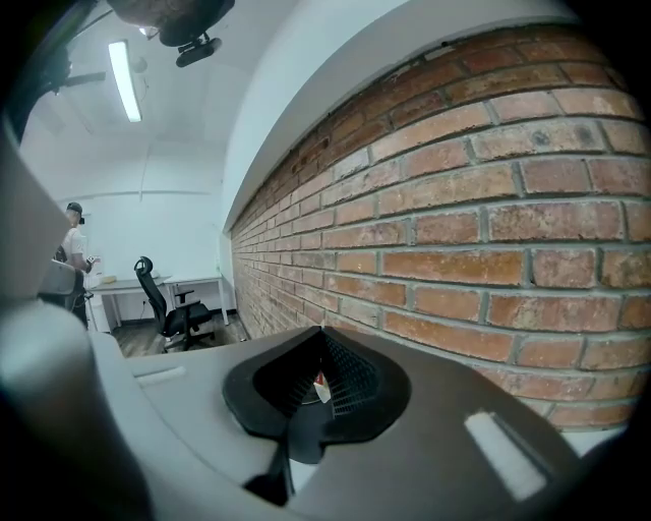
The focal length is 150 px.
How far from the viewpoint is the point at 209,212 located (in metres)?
2.107

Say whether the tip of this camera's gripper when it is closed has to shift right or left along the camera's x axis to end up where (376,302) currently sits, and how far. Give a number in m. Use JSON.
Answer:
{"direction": "right", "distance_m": 0.112}

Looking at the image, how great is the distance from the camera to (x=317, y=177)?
428 millimetres

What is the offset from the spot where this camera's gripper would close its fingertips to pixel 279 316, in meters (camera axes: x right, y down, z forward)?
(-0.225, 0.257, 0.620)

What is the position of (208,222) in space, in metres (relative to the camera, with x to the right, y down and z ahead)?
(-1.889, -0.533, 2.096)

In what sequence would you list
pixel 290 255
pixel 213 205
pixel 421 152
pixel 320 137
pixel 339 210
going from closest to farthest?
pixel 421 152
pixel 339 210
pixel 320 137
pixel 290 255
pixel 213 205

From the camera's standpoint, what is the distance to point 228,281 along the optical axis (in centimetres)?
221.0

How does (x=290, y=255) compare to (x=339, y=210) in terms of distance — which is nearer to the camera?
(x=339, y=210)

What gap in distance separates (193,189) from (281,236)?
2.556 metres

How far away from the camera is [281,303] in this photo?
68.7cm

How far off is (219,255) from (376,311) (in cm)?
257.7

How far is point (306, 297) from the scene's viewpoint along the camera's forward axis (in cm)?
50.7

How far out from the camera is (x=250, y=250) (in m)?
1.118

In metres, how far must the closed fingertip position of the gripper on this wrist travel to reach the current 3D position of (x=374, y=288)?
0.222

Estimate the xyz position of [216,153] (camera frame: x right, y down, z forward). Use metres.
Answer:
(-1.994, -1.870, 2.145)

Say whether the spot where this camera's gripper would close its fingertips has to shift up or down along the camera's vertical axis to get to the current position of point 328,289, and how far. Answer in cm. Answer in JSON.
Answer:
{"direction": "down", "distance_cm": 4.1}

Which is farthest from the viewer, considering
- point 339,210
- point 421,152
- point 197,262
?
point 197,262

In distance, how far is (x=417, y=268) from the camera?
0.232m

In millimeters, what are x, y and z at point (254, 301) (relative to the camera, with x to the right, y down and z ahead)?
(-556, 365, 1121)

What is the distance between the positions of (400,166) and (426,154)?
5.1 centimetres

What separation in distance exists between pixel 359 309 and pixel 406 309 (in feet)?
0.366

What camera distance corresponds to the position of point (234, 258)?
1.949 m

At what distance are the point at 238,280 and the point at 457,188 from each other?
6.779 ft

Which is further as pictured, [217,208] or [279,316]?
[217,208]

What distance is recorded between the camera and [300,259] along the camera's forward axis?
52.5cm

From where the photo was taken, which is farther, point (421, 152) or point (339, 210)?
point (339, 210)

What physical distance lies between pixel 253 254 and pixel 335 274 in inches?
33.20
